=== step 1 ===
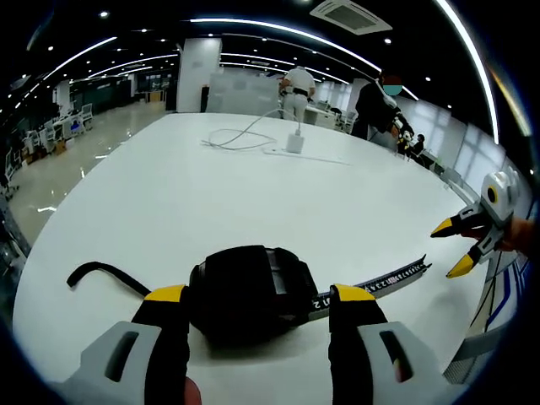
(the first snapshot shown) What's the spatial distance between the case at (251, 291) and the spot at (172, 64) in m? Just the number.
5.55
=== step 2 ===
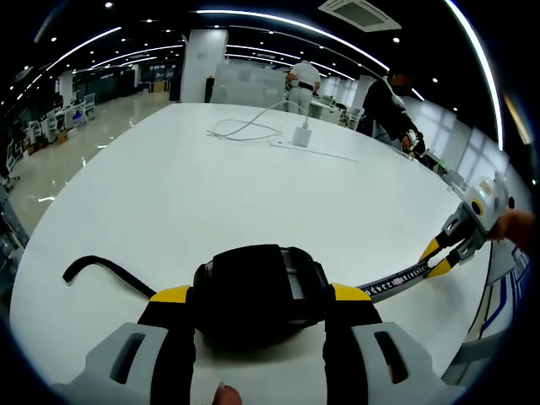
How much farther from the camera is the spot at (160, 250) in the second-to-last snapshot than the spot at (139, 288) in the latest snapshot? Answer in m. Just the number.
0.06
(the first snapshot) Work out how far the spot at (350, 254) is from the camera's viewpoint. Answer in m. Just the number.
0.22
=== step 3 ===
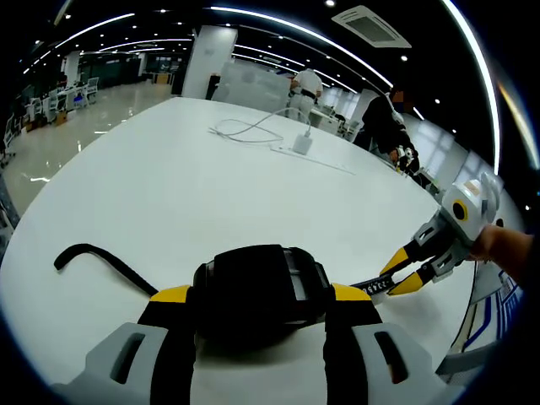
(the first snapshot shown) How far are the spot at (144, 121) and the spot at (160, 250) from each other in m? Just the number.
3.97
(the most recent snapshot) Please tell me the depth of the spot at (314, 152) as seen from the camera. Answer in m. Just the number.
0.56
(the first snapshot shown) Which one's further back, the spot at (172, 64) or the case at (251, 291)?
spot at (172, 64)
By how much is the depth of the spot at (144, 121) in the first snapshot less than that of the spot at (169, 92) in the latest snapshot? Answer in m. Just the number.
0.66
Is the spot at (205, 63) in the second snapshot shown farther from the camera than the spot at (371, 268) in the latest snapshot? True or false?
true
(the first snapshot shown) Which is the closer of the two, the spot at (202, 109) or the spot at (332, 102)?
spot at (202, 109)
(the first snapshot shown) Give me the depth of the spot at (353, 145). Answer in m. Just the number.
0.82
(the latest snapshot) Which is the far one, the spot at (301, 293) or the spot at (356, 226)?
spot at (356, 226)
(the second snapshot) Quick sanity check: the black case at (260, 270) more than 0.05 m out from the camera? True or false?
true
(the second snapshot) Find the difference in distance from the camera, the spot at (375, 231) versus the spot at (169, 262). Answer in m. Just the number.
0.10
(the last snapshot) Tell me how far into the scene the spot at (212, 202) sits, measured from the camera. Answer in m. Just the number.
0.23
